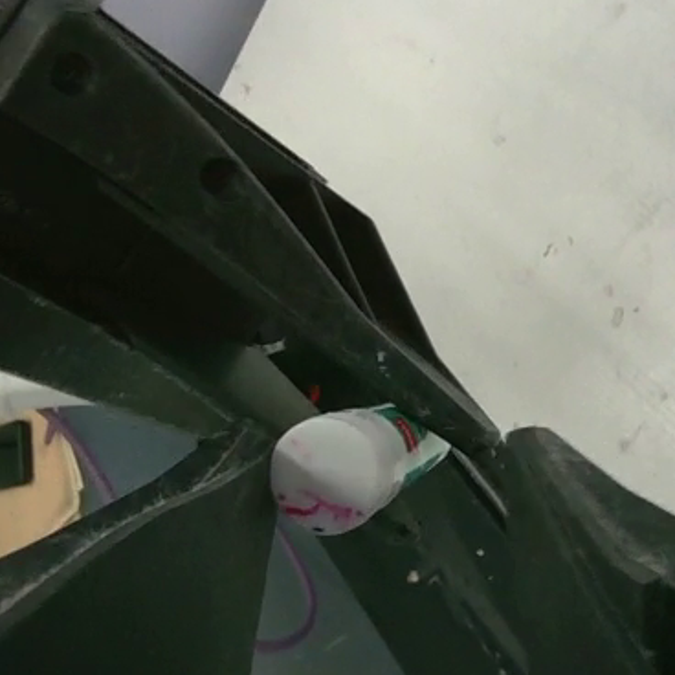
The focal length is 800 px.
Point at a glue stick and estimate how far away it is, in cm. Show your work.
Position in the image: (354, 452)
Edge pixels: (318, 417), (384, 503)
Size in pixels = √((384 - 318)² + (503 - 417)²) = 108 px
True size ≈ 2.0 cm
Depth = focal length · true size / size in pixels = 800 · 2.0 / 108 = 14.8 cm
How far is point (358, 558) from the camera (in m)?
0.578
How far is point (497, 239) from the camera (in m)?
0.514
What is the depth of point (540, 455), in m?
0.121
